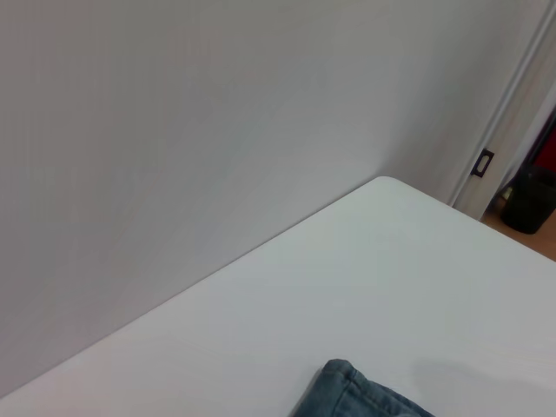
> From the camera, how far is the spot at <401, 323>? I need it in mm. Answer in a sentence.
From where the picture was taken, the spot at <401, 323> is about 557 millimeters away.
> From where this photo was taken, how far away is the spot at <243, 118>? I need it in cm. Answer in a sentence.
Looking through the camera, the spot at <243, 118> is about 45 centimeters away.
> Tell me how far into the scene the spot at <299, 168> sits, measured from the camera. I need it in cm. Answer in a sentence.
From the lens, the spot at <299, 168> is about 59 centimeters away.
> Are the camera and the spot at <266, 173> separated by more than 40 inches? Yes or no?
no
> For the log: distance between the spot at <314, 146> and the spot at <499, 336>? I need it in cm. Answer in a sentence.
In the real scene, the spot at <314, 146> and the spot at <499, 336> are separated by 29 centimeters, point to point.
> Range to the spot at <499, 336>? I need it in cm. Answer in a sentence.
The depth of the spot at <499, 336> is 58 centimeters.
